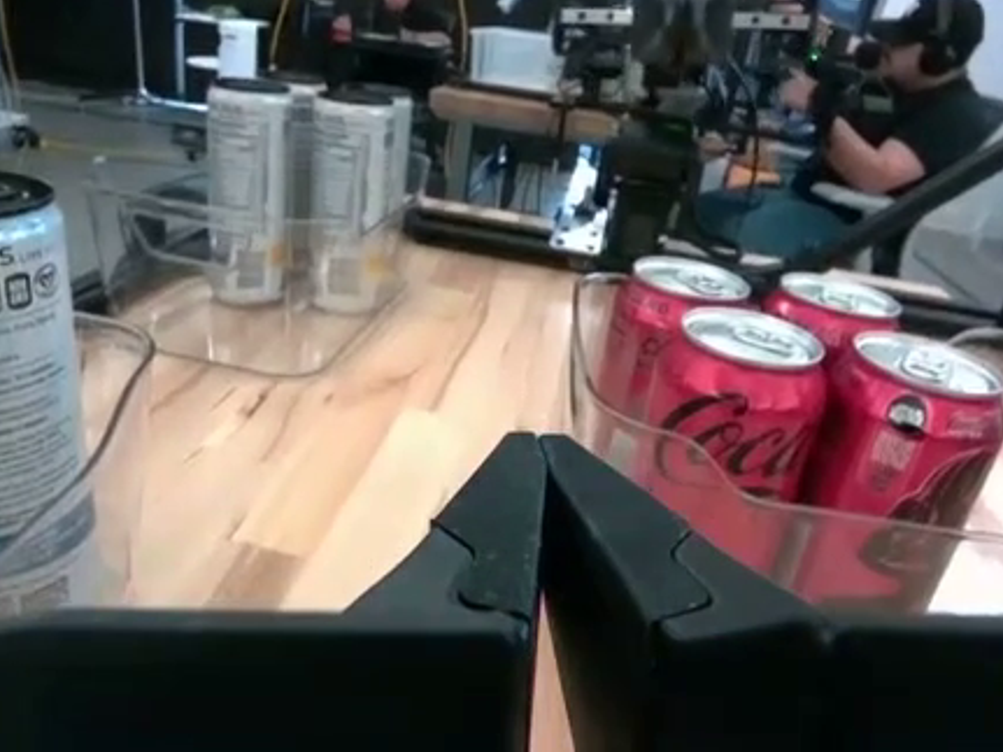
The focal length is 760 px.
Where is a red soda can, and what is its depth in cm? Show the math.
Location: (738, 378)
Edge pixels: (650, 407), (807, 457)
Span in pixels = √((807 − 650)² + (457 − 407)²) = 165 px
Actual span ≈ 6.0 cm
Depth = focal length × actual span / span in pixels = 760 × 6.0 / 165 = 27.6 cm
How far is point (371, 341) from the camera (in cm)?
46.2
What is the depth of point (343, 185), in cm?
54.1
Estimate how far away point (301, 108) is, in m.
0.545
